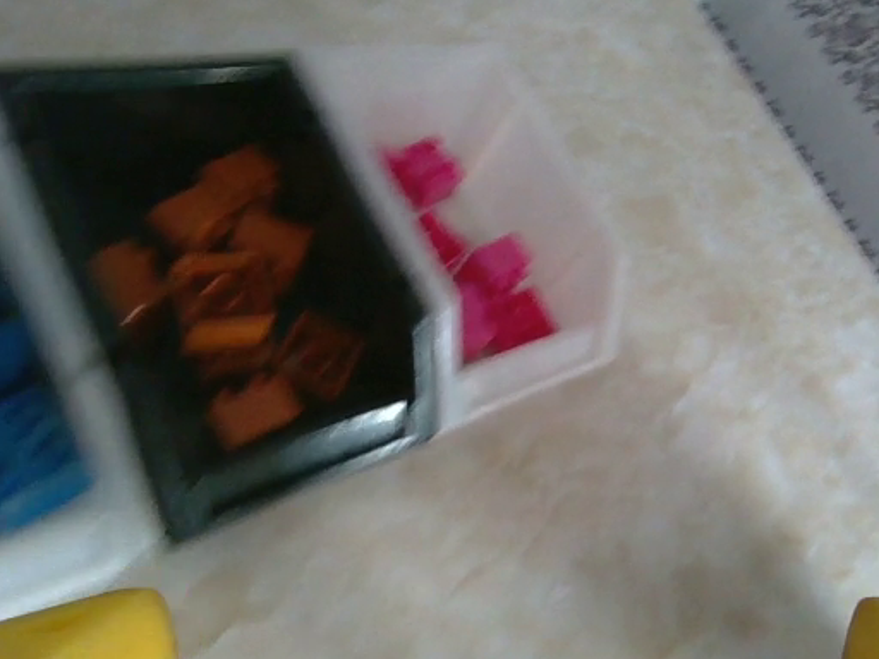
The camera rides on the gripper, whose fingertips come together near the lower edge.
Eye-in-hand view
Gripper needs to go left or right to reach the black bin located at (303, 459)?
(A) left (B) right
(A) left
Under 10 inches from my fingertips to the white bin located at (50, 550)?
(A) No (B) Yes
(B) Yes
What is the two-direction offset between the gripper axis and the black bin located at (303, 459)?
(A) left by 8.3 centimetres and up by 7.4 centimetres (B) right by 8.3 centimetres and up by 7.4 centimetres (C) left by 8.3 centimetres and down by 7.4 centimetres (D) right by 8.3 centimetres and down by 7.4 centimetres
(C) left by 8.3 centimetres and down by 7.4 centimetres
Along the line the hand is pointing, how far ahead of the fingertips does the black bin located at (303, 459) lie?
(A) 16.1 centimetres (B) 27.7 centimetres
(A) 16.1 centimetres
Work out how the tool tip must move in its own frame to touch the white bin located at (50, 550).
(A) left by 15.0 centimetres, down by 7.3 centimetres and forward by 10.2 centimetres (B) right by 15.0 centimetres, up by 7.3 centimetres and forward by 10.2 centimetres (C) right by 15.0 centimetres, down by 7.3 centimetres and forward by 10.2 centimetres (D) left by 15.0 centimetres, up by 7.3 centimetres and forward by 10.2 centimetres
(A) left by 15.0 centimetres, down by 7.3 centimetres and forward by 10.2 centimetres
